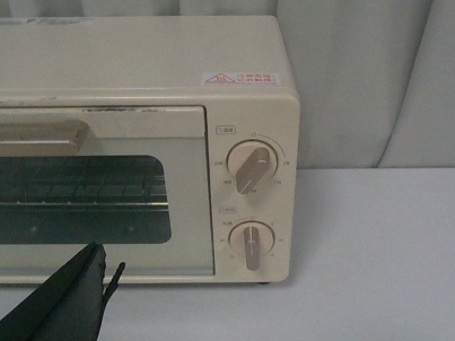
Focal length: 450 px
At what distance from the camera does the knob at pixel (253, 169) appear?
30.7 centimeters.
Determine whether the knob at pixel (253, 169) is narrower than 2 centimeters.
No.
